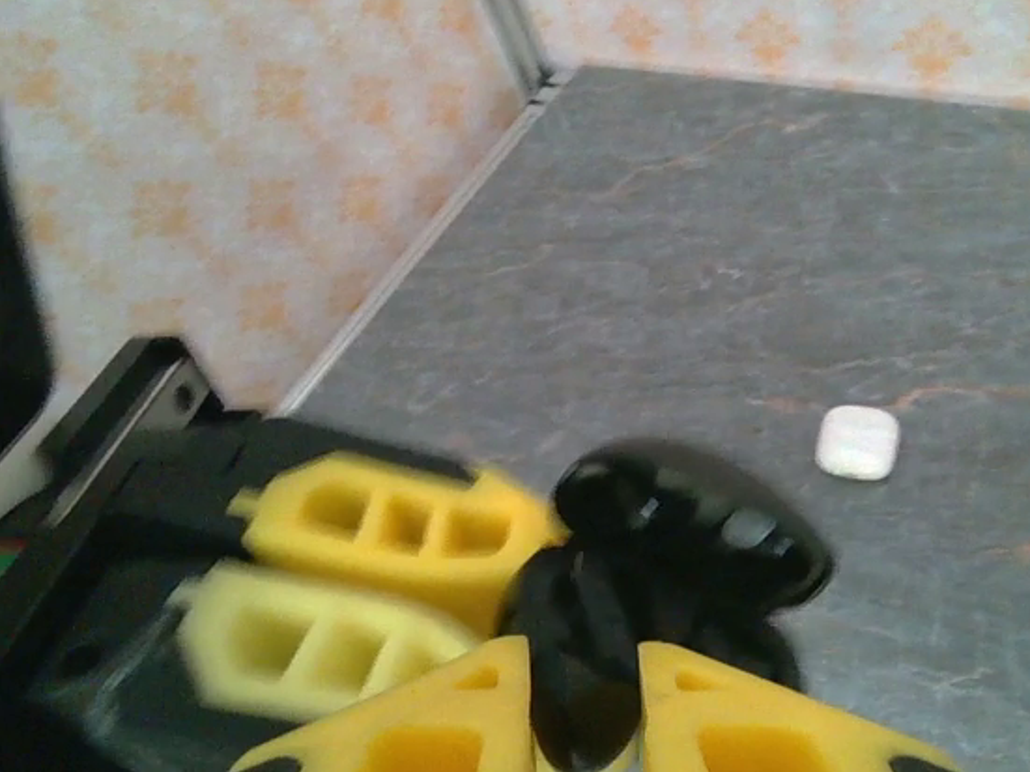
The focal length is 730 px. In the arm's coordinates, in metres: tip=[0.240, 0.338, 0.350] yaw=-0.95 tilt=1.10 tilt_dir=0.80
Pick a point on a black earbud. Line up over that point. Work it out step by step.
Black earbud: pixel (580, 662)
Where the gripper would land: (593, 678)
Offset right in the image ≈ -0.001 m
Offset up in the image ≈ 0.002 m
Image right, in the arm's axes = (cos(yaw), sin(yaw)) = (cos(-0.95), sin(-0.95)) = (0.582, -0.813)
Image up, in the arm's axes = (-sin(yaw), cos(yaw)) = (0.813, 0.582)
Move = offset right * image right + offset up * image up = -0.001 * (0.582, -0.813) + 0.002 * (0.813, 0.582) = (0.001, 0.002) m
New position = tip + move = (0.240, 0.338) + (0.001, 0.002) = (0.241, 0.340) m
Distance to move = sqrt(0.001^2 + 0.002^2) = 0.002 m
Lined up to begin with (within 0.02 m)? 0.002 < 0.02, so yes
